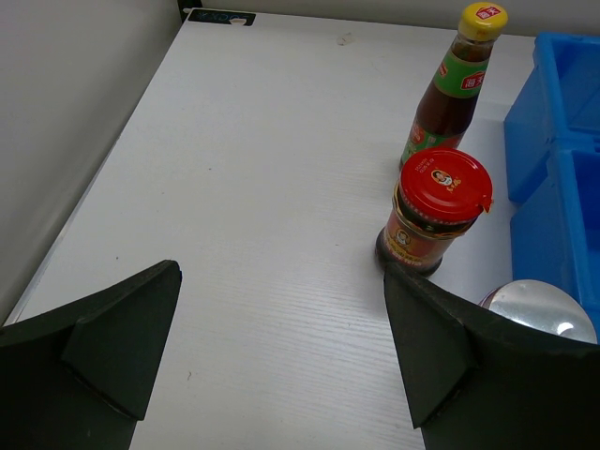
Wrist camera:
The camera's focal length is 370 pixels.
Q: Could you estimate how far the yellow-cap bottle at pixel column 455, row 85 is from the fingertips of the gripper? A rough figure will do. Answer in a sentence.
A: That's about 26 centimeters.
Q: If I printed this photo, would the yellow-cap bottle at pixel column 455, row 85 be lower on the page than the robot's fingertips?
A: No.
